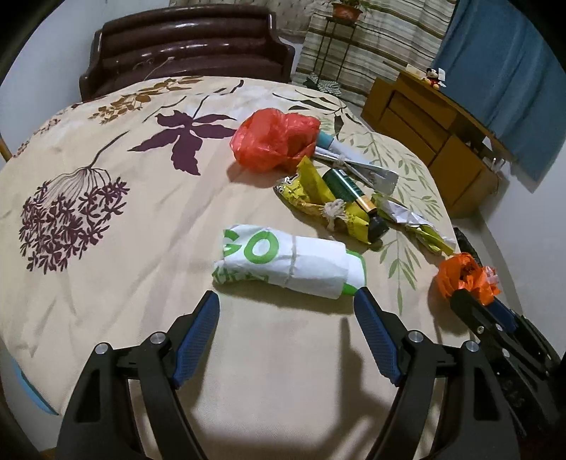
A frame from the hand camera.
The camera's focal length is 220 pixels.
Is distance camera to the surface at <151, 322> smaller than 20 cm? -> yep
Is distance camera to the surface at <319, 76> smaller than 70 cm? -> nope
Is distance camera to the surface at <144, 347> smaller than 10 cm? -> yep
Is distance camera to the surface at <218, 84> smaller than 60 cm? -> yep
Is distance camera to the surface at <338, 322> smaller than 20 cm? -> yep
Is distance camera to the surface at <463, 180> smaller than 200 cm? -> yep
